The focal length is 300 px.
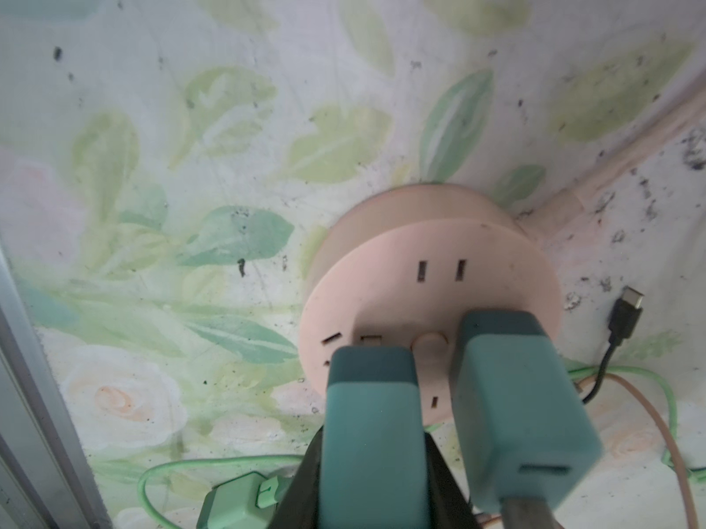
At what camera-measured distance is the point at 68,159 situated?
0.106 metres

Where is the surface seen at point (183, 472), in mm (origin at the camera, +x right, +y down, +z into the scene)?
(-117, 135, 208)

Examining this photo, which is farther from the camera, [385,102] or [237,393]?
[237,393]

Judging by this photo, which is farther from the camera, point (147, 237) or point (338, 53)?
point (147, 237)

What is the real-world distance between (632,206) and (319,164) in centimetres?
12.6

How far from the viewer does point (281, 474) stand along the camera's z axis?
21.2 cm

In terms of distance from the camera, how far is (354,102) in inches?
3.83

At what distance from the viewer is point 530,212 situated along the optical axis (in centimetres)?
11.5

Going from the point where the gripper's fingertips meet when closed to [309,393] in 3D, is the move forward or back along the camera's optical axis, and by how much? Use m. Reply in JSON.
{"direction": "forward", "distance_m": 0.077}

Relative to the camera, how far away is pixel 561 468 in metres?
0.068

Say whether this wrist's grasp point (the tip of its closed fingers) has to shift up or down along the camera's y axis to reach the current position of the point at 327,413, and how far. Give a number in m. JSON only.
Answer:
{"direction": "up", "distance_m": 0.018}

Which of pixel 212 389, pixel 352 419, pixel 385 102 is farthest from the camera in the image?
pixel 212 389

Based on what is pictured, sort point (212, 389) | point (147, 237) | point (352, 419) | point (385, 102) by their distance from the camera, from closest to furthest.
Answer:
point (352, 419) → point (385, 102) → point (147, 237) → point (212, 389)

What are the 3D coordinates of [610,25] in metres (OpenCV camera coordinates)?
(0.077, -0.067, 0.087)

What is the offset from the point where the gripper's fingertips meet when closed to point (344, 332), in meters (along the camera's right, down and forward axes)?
(-0.008, -0.032, 0.013)

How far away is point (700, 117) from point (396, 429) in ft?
0.470

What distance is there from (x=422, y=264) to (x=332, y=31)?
6.9cm

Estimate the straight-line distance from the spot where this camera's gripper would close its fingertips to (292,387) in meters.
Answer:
0.085

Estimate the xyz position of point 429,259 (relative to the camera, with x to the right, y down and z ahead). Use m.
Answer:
(0.024, -0.001, 0.092)

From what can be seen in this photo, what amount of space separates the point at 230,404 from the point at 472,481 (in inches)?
5.53

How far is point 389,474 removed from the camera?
66 millimetres

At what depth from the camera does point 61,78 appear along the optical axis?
0.095 meters

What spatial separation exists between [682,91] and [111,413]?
0.291 metres

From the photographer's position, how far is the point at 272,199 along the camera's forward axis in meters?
0.113

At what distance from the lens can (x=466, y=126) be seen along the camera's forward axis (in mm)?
100

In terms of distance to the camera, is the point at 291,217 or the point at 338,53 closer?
the point at 338,53

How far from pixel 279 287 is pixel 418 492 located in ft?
0.299
